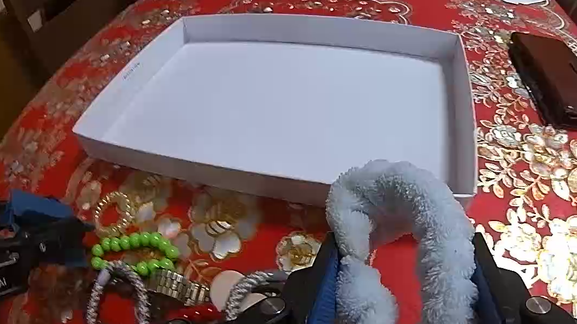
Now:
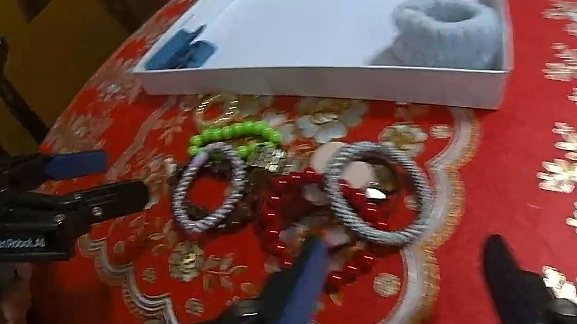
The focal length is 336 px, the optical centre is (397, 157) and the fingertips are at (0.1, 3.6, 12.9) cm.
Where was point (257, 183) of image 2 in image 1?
[163, 308]
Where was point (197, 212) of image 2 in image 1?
out of view
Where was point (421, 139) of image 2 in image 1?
[318, 250]
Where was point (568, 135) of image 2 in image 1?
[471, 228]
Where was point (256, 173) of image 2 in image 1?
[160, 298]
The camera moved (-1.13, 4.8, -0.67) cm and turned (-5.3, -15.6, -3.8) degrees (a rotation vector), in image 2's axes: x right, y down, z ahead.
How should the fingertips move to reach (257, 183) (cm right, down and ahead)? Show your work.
Match in image 1: (163, 308)
Lens distortion: too large to triangulate
Depth ≈ 18.7 cm
Right of the camera ≈ -8.3 cm
Down from the camera ≈ 1.6 cm
From the fingertips = (right, down, depth) - fingertips = (-8.3, 1.6, 18.7) - (0.1, 3.6, 12.9) = (-8.4, -2.0, 5.8) cm
Between the fingers? no
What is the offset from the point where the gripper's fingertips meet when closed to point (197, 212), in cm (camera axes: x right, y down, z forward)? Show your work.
Match in image 1: out of view, so can't triangulate
Depth ≈ 17.9 cm
Right of the camera ≈ -12.4 cm
Down from the camera ≈ 3.4 cm
From the fingertips = (right, down, depth) - fingertips = (-12.4, 3.4, 17.9) - (0.1, 3.6, 12.9) = (-12.5, -0.2, 5.0) cm
Between the fingers? no
